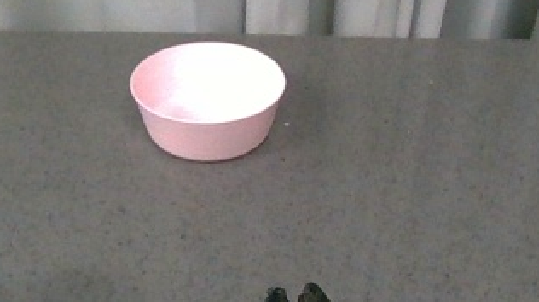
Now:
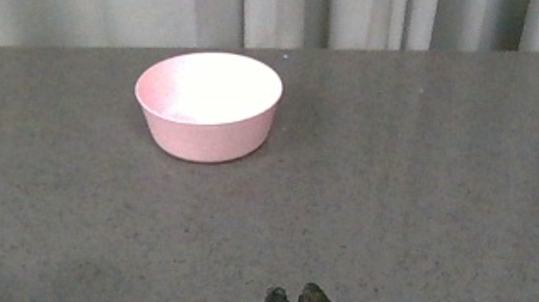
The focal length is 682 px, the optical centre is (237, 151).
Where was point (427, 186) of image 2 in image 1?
[436, 190]
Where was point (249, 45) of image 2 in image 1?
[251, 30]
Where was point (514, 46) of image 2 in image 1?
[527, 35]
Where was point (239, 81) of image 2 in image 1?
[239, 74]
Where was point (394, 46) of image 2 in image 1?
[403, 34]
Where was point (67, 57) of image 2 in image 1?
[60, 42]
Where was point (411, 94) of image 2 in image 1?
[420, 87]
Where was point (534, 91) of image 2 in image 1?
out of view
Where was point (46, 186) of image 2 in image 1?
[36, 186]
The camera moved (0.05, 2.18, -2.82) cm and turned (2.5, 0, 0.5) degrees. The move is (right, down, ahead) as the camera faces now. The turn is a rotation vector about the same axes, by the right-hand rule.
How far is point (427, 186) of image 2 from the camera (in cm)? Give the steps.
Match in image 1: (436, 190)
Lens distortion: small
With the camera's turn undone = (436, 190) rotated by (-2.5, 0, -0.5) degrees = (437, 218)
Shift in y = 218 − 186 = 32 px
Pixels from centre = 218 − 151 = 67 px
Depth = (focal length × move down − pixels from centre × move ahead) / shift = (682 × 2.18 − 67 × (-2.82)) / 32 = (1486.76 − (-188.94)) / 32 = 1675.7 / 32 = 52.4 cm
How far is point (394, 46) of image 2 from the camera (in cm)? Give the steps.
Match in image 1: (403, 34)
Lens distortion: small
With the camera's turn undone = (403, 34) rotated by (-2.5, 0, -0.5) degrees = (401, 63)
Shift in y = 63 − 46 = 17 px
Pixels from centre = 63 − 151 = -88 px
Depth = (focal length × move down − pixels from centre × move ahead) / shift = (682 × 2.18 − (-88) × (-2.82)) / 17 = (1486.76 − 248.16) / 17 = 1238.6 / 17 = 72.9 cm
